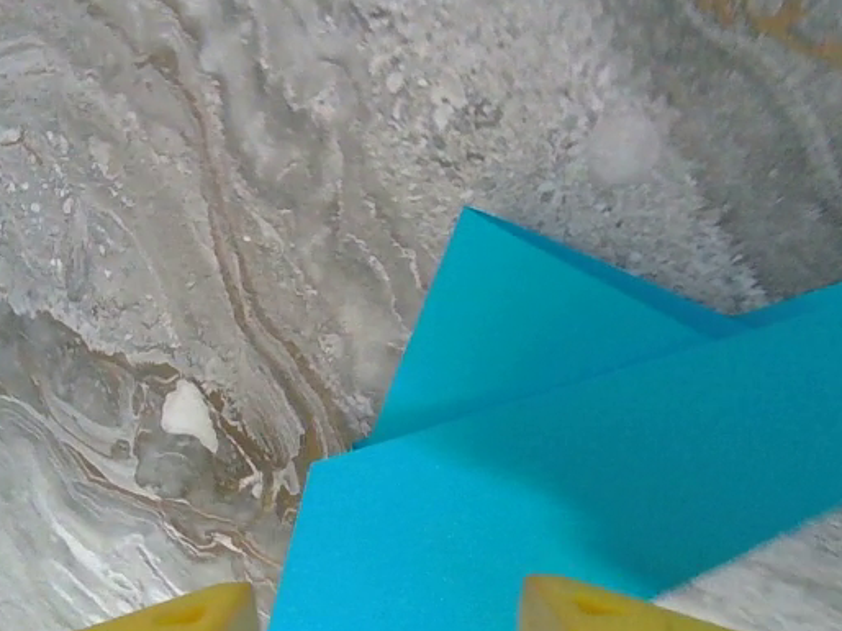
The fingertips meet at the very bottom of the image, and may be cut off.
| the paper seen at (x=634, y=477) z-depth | 0.10 m. |
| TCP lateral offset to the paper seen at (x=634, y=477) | Right: 0.04 m. |
